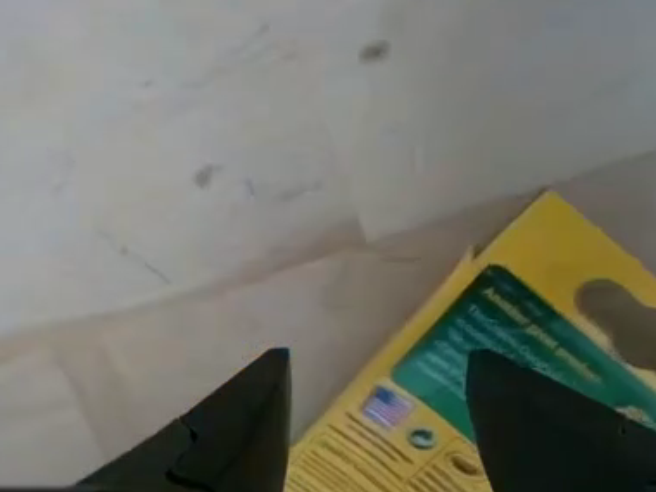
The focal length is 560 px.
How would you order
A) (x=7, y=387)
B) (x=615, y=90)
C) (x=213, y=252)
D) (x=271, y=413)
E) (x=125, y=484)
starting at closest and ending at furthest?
(x=125, y=484), (x=271, y=413), (x=615, y=90), (x=213, y=252), (x=7, y=387)

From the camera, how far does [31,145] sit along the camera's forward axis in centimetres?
13.8

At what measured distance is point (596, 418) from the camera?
73mm

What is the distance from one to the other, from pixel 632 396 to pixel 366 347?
0.056m

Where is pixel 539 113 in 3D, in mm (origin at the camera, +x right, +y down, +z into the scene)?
(42, -26, 112)

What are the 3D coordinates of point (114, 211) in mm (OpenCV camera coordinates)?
(-52, -8, 137)

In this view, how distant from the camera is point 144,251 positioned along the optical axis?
13.8 centimetres

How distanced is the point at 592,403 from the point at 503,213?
49mm

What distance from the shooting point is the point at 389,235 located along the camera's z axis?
125 millimetres

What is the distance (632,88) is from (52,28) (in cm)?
12.5

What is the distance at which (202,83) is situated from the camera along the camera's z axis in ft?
0.410

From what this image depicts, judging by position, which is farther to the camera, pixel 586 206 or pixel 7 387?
pixel 7 387

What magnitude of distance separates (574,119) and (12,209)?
13.4 centimetres

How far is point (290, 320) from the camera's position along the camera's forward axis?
0.134m

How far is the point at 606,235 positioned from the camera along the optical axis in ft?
0.353

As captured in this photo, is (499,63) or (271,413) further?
(499,63)

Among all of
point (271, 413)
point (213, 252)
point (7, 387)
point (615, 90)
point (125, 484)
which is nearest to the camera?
point (125, 484)

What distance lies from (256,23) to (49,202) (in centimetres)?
6.9

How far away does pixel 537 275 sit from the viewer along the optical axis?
0.110 metres

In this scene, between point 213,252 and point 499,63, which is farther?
point 213,252

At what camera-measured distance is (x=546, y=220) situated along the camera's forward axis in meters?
0.109

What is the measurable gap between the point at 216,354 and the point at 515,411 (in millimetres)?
81

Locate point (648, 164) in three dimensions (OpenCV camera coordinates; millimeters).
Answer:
(63, -16, 110)
